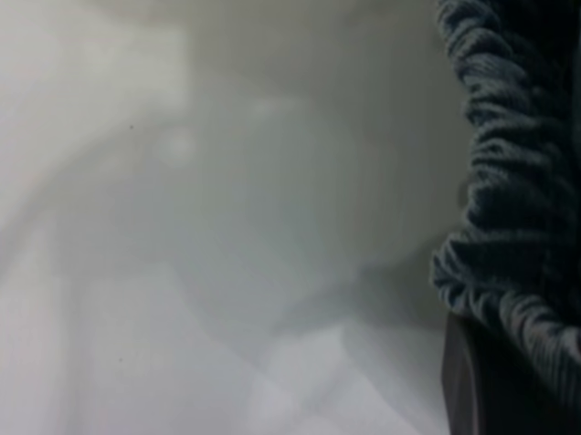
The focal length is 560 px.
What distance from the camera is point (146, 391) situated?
0.500 ft

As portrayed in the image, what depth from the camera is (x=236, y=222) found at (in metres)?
0.149

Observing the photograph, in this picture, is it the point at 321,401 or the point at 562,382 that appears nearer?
the point at 562,382

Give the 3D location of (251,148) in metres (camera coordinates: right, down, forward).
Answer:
(-0.010, -0.018, 0.146)

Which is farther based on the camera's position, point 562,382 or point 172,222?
point 172,222

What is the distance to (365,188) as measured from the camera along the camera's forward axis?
15.3 centimetres

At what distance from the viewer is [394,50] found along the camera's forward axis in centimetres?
14.8

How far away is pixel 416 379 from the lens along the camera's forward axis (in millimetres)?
165

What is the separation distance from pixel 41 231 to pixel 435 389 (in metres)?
0.118

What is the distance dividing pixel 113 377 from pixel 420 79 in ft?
0.374

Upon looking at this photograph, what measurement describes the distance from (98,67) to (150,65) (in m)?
0.012

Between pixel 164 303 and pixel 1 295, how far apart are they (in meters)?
0.040

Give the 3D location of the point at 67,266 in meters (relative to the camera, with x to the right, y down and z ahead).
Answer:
(-0.056, 0.013, 0.143)

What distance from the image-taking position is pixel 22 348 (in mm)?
145

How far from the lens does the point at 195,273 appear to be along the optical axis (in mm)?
149

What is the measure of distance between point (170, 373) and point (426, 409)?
0.076 metres

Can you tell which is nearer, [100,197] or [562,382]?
[562,382]

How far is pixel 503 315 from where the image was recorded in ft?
0.384

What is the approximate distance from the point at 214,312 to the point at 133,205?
0.117 feet

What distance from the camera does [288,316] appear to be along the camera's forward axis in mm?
156

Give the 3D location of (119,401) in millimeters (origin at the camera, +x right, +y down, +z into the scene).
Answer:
(-46, 50, 152)
